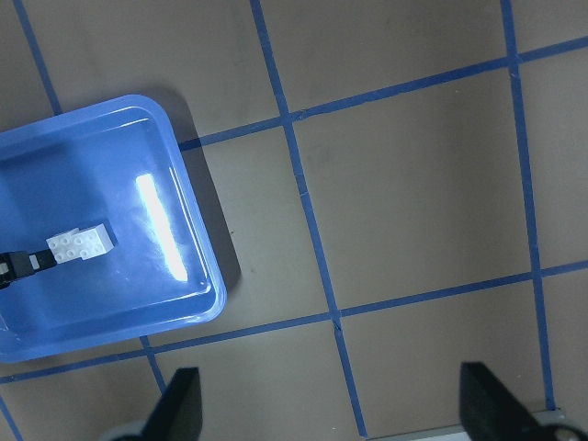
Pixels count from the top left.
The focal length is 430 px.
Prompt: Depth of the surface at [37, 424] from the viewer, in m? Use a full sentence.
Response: The depth of the surface at [37, 424] is 0.598 meters.

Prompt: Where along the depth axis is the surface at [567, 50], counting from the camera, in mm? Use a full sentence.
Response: Seen from the camera, the surface at [567, 50] lies at a depth of 423 millimeters.

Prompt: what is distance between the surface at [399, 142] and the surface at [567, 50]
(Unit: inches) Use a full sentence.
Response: The Euclidean distance from the surface at [399, 142] to the surface at [567, 50] measures 7.3 inches.

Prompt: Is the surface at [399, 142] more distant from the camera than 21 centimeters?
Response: yes

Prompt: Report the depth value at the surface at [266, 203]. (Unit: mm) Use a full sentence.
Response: Relative to the camera, the surface at [266, 203] sits at a depth of 487 millimeters.

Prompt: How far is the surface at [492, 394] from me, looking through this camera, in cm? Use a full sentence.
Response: The range from the camera to the surface at [492, 394] is 12.1 centimeters.

